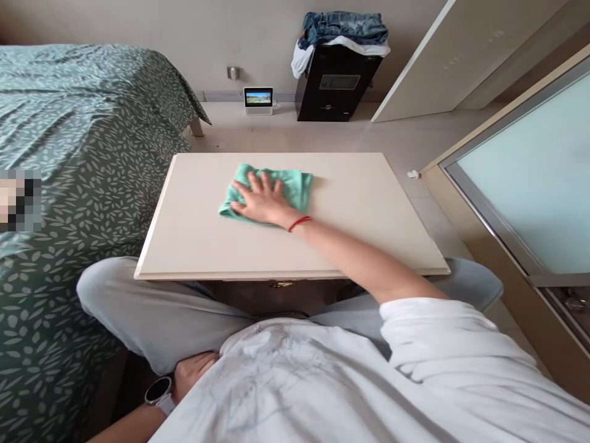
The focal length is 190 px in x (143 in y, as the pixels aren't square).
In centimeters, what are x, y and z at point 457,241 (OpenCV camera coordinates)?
(95.3, 16.0, 134.1)

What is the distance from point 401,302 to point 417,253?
183 millimetres

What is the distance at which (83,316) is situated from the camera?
0.310 metres

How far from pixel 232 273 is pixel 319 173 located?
35.2cm

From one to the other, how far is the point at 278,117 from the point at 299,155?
1.272 meters

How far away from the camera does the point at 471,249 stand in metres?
1.283

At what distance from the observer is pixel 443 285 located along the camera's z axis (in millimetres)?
410

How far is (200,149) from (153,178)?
0.831 m

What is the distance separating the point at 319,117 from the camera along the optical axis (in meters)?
1.497

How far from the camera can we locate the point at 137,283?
0.955ft

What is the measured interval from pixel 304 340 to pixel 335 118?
5.841ft

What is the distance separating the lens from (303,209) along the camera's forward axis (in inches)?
15.44

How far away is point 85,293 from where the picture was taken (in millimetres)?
252

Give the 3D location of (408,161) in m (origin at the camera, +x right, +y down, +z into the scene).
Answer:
(1.119, -0.810, 2.200)

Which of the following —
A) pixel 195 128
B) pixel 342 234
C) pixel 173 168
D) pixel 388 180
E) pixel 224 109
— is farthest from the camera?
pixel 224 109

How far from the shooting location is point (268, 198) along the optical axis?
0.357m

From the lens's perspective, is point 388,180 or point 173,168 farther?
point 388,180

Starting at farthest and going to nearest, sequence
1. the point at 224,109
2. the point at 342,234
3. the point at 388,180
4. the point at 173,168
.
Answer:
the point at 224,109 → the point at 388,180 → the point at 173,168 → the point at 342,234

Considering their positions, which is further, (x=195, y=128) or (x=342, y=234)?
(x=195, y=128)

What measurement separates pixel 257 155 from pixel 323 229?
0.333 metres

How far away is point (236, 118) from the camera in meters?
1.365

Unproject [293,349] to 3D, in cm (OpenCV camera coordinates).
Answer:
(-0.3, 28.3, 31.8)
